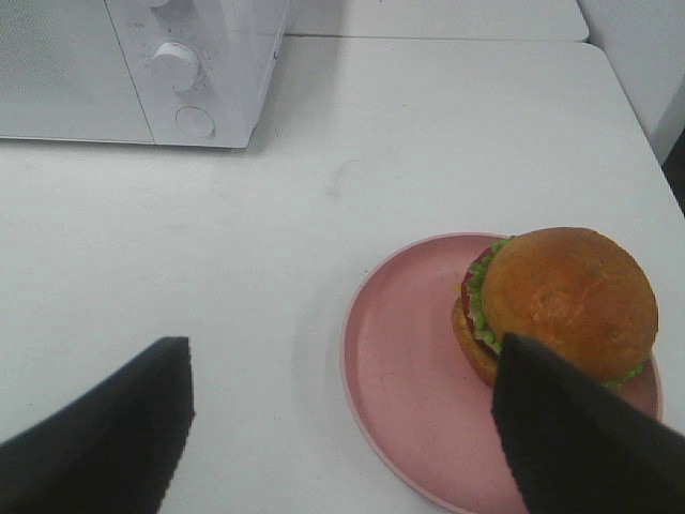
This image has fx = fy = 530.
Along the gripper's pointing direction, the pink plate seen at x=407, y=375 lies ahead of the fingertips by 21.7 cm.
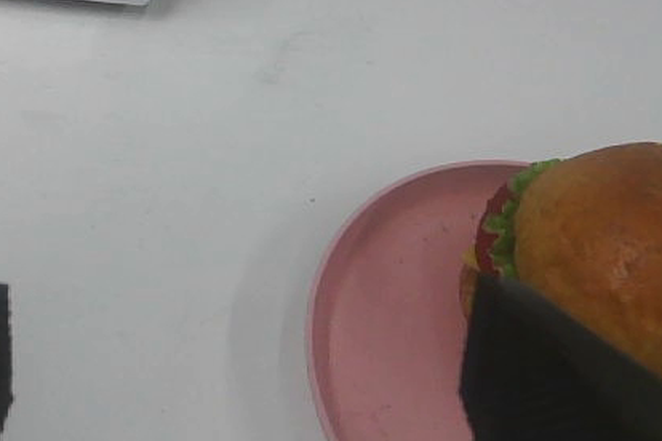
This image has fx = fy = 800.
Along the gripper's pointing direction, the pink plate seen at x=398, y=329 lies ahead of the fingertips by 22.1 cm.
